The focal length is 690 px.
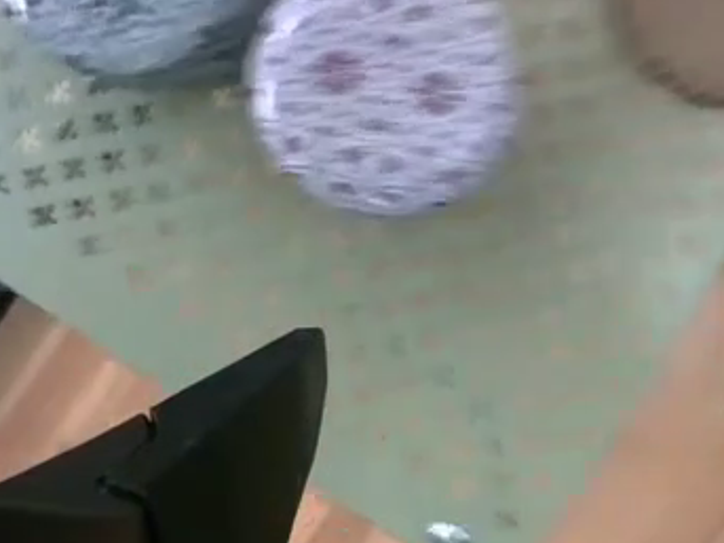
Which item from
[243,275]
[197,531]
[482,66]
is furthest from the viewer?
[243,275]

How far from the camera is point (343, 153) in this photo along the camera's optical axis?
6.03 inches

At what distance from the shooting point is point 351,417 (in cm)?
20.5

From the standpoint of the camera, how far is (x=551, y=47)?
18.8cm

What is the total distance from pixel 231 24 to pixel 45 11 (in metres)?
0.04

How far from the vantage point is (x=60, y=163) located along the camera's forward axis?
0.21 meters

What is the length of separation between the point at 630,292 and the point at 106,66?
148 mm

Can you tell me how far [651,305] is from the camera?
19.0cm

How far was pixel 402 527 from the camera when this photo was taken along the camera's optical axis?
0.678ft

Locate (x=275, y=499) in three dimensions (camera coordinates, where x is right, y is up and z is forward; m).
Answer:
(-0.010, -0.029, 0.090)

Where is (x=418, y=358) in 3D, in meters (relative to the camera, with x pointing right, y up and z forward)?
(0.017, -0.025, 0.201)

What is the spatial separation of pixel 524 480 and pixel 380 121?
4.53 inches

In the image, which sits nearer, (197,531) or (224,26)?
(197,531)

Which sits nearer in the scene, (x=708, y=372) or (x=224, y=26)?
(x=224, y=26)

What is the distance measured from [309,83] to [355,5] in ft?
0.07

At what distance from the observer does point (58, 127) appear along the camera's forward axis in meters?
0.21

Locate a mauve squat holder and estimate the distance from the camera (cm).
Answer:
[383,81], 15.1 cm

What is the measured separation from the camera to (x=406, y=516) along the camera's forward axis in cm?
20.6
